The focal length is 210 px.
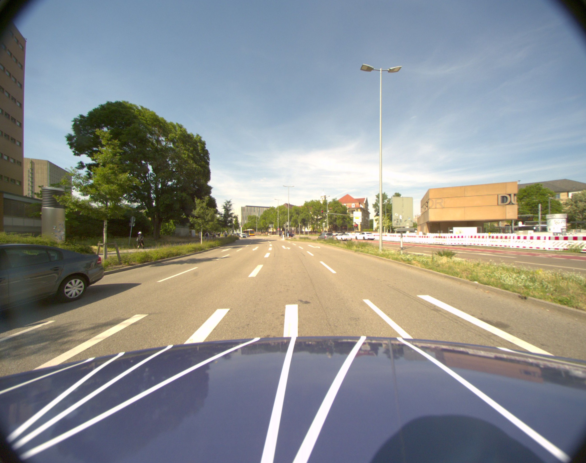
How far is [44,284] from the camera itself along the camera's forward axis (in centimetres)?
438

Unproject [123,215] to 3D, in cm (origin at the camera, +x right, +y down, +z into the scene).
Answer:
(-788, -83, 947)

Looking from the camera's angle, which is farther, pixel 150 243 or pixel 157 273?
pixel 150 243

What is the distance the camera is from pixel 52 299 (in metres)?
4.55

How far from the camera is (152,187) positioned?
2500cm

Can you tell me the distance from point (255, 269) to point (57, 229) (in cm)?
1330

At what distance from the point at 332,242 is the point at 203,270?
1741cm

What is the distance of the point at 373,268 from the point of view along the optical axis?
28.6ft

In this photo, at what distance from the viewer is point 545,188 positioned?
78288mm

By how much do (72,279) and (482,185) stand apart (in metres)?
37.9

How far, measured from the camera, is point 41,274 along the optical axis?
4.39 metres

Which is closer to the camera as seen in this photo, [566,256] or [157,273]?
[157,273]

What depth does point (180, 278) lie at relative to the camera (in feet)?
26.3

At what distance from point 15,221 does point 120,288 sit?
77.1ft

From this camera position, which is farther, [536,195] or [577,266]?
[536,195]

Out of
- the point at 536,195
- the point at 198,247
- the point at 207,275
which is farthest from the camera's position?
the point at 536,195

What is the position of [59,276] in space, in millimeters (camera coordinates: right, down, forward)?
(-5355, 965, 4691)

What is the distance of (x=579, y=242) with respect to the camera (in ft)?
40.2

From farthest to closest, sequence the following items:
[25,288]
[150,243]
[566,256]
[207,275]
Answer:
[150,243] > [566,256] > [207,275] > [25,288]

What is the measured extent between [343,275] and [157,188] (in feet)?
91.2

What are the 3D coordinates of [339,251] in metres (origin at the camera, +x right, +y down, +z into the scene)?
(3.72, 1.43, 16.98)

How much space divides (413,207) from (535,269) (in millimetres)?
5281

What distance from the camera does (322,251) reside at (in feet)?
55.0
